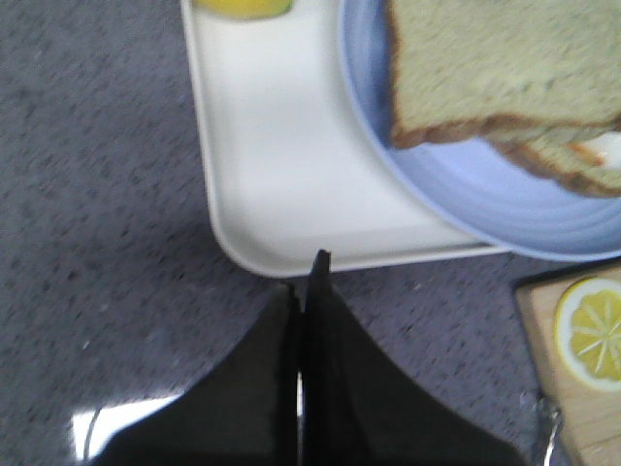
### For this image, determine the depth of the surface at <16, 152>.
About 240 mm.

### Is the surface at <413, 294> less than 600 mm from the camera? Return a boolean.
True

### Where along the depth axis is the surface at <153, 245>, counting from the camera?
About 241 mm.

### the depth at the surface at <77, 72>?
About 251 mm.

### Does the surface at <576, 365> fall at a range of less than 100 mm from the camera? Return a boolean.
False

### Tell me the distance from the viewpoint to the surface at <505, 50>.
About 226 mm.

